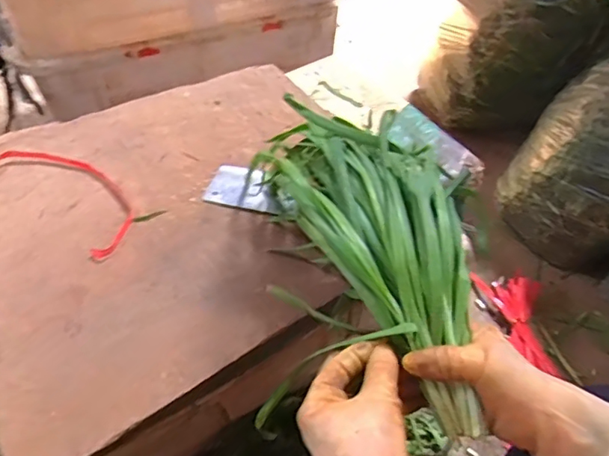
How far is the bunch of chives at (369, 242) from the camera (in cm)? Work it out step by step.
Edge pixels: (334, 117), (455, 437)
Physical size ≈ 30.2 cm
Apparent size = √((455 - 334)² + (437 - 117)²) = 342 px
Focal length ≈ 540 px
Distance = focal length × physical size / apparent size = 540 × 30.2 / 342 = 47.7 cm
